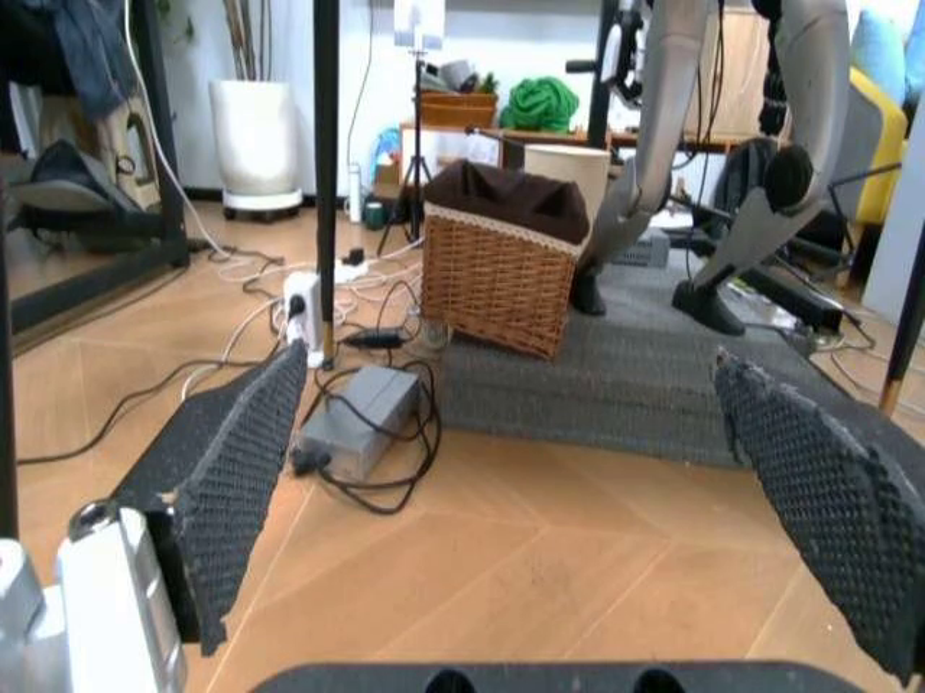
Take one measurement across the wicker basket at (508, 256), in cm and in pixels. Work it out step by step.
True size ≈ 29.2 cm
Opposite edges: (425, 235), (573, 274)
Size in pixels = sqrt((573 - 425)^2 + (274 - 235)^2) = 153 px
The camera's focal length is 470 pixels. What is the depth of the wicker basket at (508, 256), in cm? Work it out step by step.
Distance from the camera = focal length * true size / size in pixels = 470 * 29.2 / 153 = 89.7 cm
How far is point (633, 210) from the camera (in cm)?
97.5
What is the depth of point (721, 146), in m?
2.125
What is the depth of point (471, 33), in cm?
235.1
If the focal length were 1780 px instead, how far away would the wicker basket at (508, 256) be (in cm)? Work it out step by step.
Distance from the camera = focal length * true size / size in pixels = 1780 * 29.2 / 153 = 339.7 cm
